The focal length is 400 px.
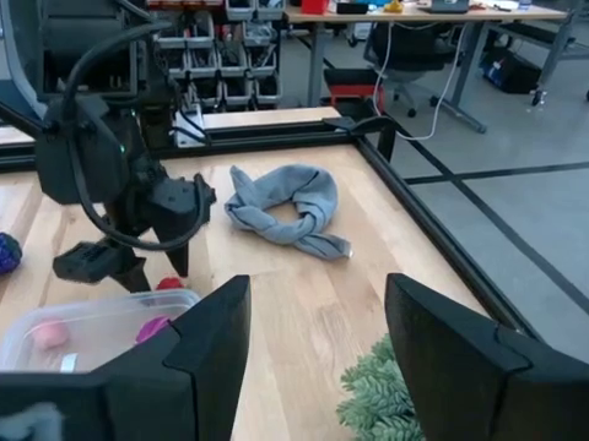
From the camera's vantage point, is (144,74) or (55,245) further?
(55,245)

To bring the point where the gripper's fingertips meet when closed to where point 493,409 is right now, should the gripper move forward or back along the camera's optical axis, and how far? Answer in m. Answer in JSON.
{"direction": "back", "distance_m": 0.048}

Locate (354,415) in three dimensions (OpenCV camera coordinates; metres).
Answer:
(0.038, 0.127, 0.258)

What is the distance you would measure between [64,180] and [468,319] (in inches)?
11.33

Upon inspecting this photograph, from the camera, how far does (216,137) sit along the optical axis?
74.7cm

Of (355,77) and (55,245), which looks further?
(355,77)

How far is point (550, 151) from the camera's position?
107.20 inches

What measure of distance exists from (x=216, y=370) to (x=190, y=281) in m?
0.417

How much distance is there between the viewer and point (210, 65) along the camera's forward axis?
2.256 metres

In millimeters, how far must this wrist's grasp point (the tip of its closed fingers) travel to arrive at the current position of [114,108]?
282

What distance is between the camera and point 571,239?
1962mm

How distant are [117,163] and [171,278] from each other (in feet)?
0.661

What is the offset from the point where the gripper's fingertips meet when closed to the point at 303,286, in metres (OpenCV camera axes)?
(0.004, 0.059, 0.365)

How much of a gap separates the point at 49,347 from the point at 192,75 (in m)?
2.116

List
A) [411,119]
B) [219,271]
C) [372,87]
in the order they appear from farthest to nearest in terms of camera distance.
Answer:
1. [411,119]
2. [372,87]
3. [219,271]

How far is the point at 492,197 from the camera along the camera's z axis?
7.312 ft

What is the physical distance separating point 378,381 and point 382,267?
0.263 meters

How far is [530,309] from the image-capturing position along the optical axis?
158.8 centimetres

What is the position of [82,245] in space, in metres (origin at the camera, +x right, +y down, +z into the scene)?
(-0.191, 0.023, 0.349)

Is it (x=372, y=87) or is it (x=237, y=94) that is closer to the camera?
(x=237, y=94)

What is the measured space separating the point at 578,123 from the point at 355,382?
3.684 metres

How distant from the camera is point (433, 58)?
2.970 m

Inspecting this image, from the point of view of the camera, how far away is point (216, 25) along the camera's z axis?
2210 mm

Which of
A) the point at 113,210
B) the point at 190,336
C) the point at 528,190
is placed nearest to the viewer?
the point at 190,336

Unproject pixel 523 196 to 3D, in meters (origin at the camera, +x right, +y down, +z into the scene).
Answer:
(1.268, -0.132, 2.245)

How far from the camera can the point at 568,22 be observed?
3.045 metres

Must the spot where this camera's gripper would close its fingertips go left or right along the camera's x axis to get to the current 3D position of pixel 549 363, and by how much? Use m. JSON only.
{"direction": "right", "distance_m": 0.032}
